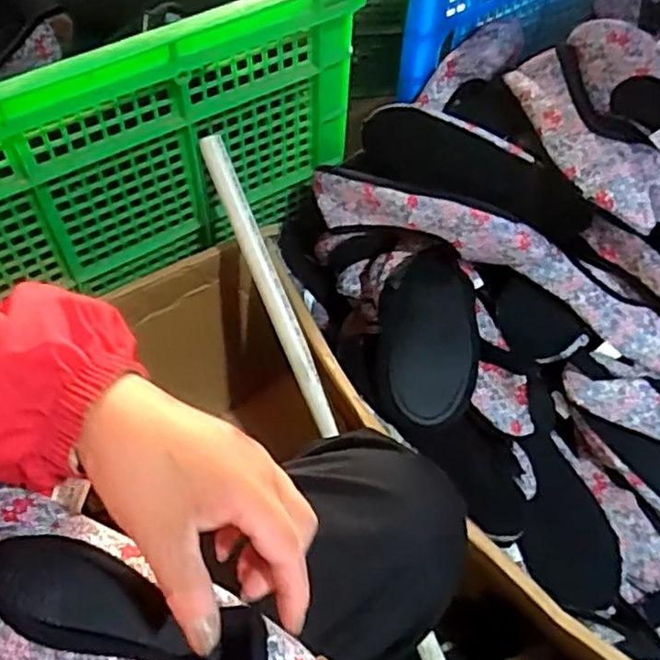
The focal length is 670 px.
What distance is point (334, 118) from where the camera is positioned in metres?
0.771

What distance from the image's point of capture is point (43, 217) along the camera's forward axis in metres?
0.627

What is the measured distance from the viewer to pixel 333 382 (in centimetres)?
66.1

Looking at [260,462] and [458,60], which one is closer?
[260,462]

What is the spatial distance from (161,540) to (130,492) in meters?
0.026

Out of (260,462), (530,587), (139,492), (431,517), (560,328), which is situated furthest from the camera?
(560,328)

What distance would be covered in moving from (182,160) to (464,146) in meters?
0.310

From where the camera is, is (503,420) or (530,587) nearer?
(530,587)

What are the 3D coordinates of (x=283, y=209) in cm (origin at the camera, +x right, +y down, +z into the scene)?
(-5.9, -15.3, 83.6)

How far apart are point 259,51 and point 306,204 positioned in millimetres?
247

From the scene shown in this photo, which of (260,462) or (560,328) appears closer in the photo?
(260,462)

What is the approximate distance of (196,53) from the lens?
595 millimetres

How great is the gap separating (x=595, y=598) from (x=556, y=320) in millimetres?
289

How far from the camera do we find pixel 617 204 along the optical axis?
673 mm

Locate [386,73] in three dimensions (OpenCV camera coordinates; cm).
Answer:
(11.3, -52.0, 134.6)

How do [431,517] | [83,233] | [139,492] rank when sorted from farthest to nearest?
[83,233] → [431,517] → [139,492]

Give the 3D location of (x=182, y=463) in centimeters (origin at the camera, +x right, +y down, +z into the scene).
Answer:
(-6.7, 6.0, 29.9)

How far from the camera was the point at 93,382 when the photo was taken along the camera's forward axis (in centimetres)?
30.2

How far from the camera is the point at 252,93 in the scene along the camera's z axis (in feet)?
2.206

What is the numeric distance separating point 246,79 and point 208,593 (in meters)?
0.512

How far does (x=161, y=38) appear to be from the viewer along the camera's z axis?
56.1 cm

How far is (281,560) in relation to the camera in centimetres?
32.1

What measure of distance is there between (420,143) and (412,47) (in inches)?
4.71
